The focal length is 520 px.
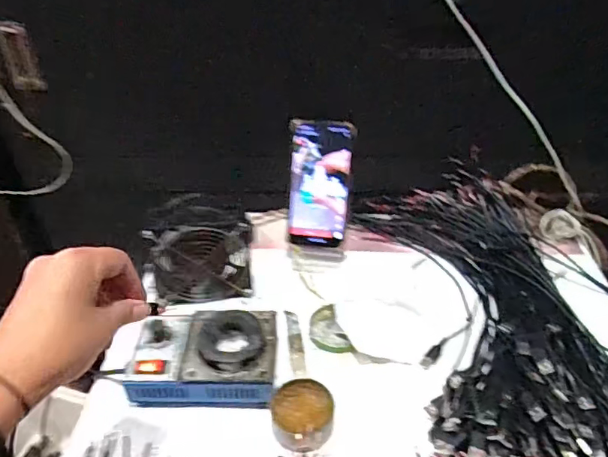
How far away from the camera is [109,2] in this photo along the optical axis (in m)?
0.714

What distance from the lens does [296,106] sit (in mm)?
804

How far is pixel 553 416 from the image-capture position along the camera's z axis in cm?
46.6

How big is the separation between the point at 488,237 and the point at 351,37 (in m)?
0.341

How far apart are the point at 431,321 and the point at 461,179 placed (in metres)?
0.234

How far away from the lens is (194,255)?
604 mm

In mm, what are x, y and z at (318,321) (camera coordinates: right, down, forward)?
(17, 109, 618)

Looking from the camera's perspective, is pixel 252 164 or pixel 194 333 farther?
pixel 252 164

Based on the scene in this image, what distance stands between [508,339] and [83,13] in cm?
67.1

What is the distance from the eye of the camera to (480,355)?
1.839ft

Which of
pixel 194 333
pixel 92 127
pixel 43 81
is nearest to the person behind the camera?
pixel 194 333

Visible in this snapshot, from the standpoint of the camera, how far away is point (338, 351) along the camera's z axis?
0.588 metres

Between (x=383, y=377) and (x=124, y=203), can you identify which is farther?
(x=124, y=203)

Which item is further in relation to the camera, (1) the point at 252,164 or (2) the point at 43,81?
(1) the point at 252,164

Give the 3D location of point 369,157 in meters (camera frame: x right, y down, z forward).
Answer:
(0.098, -0.106, 0.785)

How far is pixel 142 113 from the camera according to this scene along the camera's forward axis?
0.786m

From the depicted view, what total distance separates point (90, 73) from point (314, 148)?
34.2cm

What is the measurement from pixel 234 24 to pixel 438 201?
39.0 centimetres

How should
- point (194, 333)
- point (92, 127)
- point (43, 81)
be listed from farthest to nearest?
point (92, 127) → point (43, 81) → point (194, 333)

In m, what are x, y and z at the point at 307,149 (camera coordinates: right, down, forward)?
(0.004, -0.101, 0.675)

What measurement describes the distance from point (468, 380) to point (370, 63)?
1.514 feet

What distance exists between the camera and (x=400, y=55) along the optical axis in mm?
747

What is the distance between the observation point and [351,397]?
54.7 centimetres
